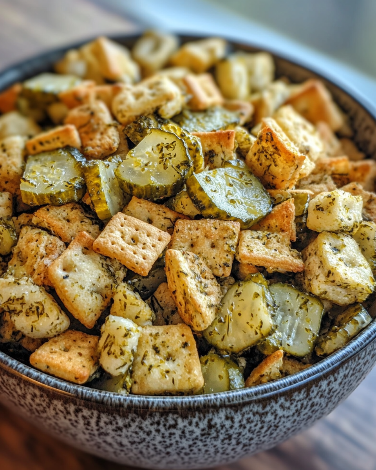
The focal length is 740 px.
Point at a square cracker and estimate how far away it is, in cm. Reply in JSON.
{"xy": [132, 243], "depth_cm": 26.1}
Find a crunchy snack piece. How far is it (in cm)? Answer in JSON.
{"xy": [84, 279], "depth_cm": 25.7}
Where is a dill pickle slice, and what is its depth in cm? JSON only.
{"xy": [229, 195], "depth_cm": 27.0}
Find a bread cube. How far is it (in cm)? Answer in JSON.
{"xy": [166, 362], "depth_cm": 24.9}
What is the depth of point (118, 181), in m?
0.269
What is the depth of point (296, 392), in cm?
23.9
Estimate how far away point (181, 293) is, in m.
0.254
